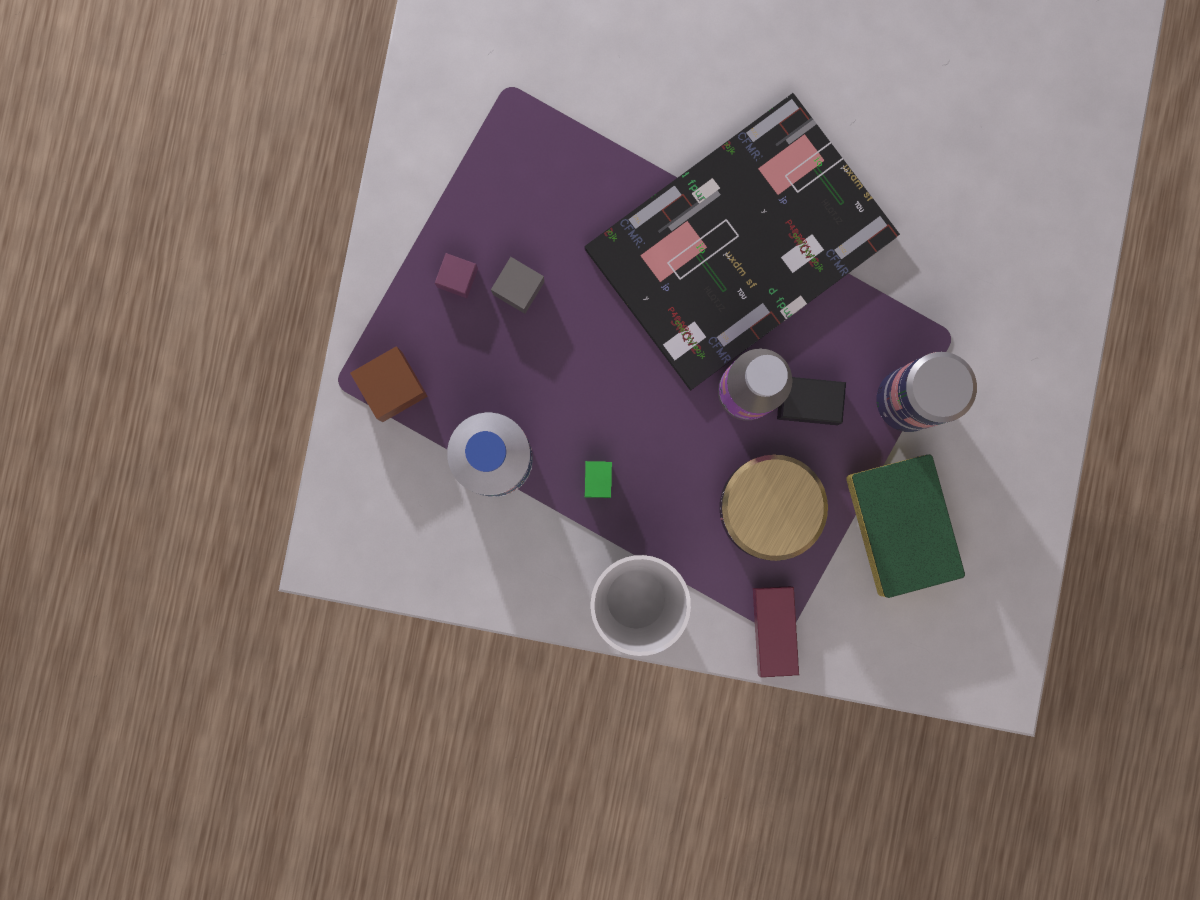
Between the sponge at (905,526) and the cup at (640,605), the distance is 0.22 metres.
The Euclidean distance from the spot at (337,245) to the block at (814,402) measures 0.88 metres.
Relative to the camera, the cup at (640,605) sits at a depth of 1.36 metres.
Depth-wise, the spot at (322,160) exceeds the can at (773,507) by 0.71 metres.
Relative to the camera, the block at (814,402) sits at a depth of 1.34 metres.
The image puts the spot at (657,666) at a depth of 2.02 metres.
Along the camera's viewing axis, the sponge at (905,526) is 1.33 metres out.
